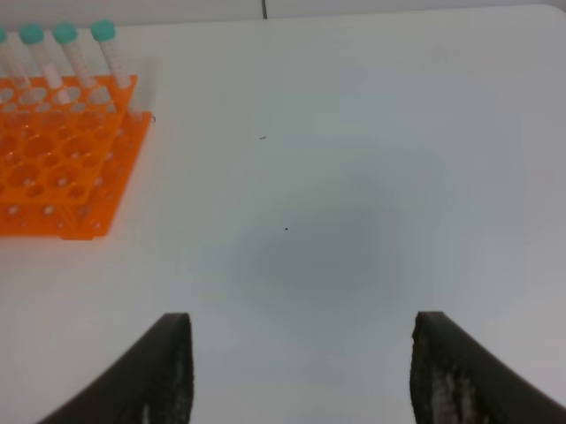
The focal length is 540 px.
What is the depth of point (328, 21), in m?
0.68
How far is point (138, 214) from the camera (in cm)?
49.6
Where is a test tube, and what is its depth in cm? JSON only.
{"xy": [32, 37], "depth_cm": 49.5}
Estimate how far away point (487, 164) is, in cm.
50.3
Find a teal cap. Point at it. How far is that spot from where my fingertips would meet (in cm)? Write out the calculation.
Where the fingertips would meet: at (295, 346), depth ≈ 12.0 cm
Teal cap: at (103, 30), depth ≈ 49.2 cm
Forward = object depth - fingertip depth = 49.2 - 12.0 = 37.2 cm
Right of the fingertips ≈ -16.7 cm
Down from the fingertips ≈ -19.5 cm
Distance = √(forward² + right² + down²) = √(37.2² + (-16.7)² + (-19.5)²) = 45.2 cm
